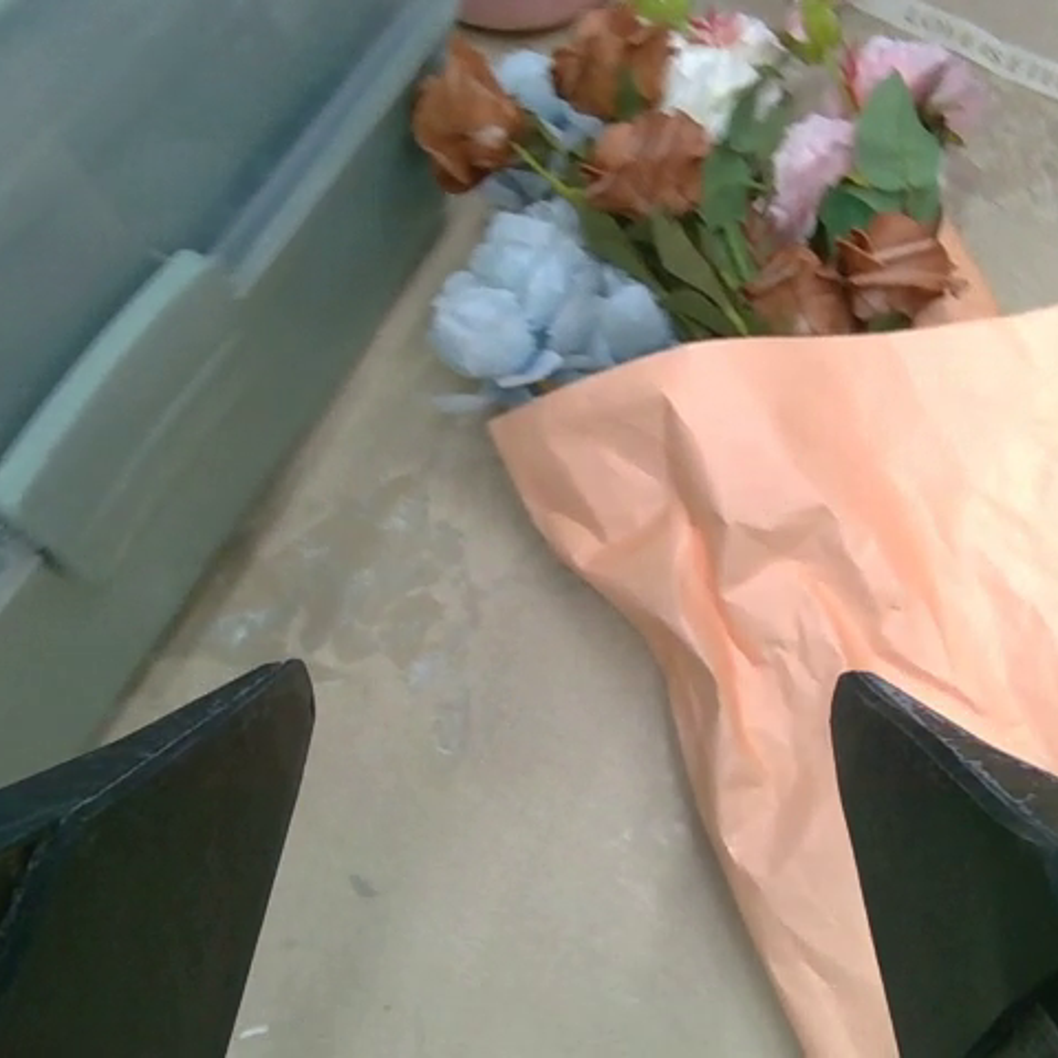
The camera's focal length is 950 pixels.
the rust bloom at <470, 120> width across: 3.6 cm
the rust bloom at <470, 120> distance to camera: 34.9 cm
